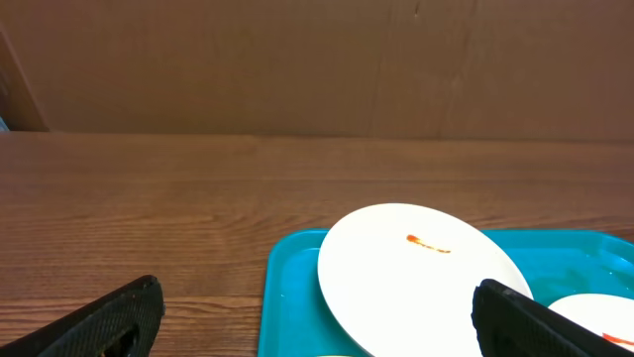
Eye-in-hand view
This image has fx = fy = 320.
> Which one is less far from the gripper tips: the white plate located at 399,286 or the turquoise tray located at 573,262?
white plate
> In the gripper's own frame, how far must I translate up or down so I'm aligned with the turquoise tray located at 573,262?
down: 15.7 cm
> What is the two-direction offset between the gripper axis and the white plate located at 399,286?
right: 7.7 cm and down: 15.1 cm
